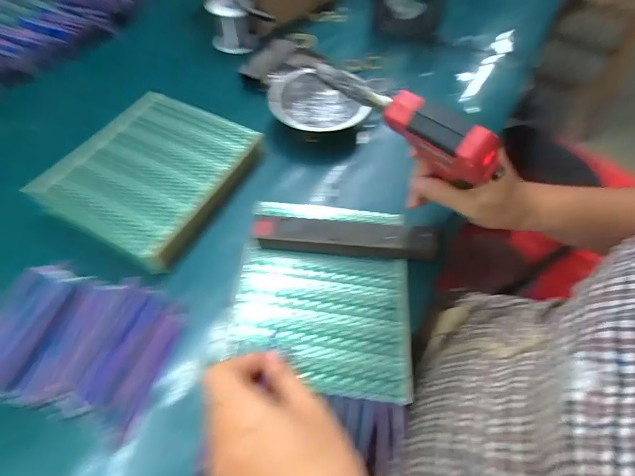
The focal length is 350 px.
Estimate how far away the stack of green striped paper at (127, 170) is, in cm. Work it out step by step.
Opposite edges: (21, 190), (261, 134)
Real size: about 28.6 cm
Size in pixels = sqrt((261 - 21)^2 + (190 - 134)^2) = 246 px
Distance from the camera = focal length * real size / size in pixels = 350 * 28.6 / 246 = 40.7 cm
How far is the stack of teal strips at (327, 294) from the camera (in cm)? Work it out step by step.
Opposite edges: (324, 206), (324, 394)
Real size: about 19.0 cm
Size in pixels = 394 - 206 = 188 px
Distance from the camera = focal length * real size / size in pixels = 350 * 19.0 / 188 = 35.4 cm
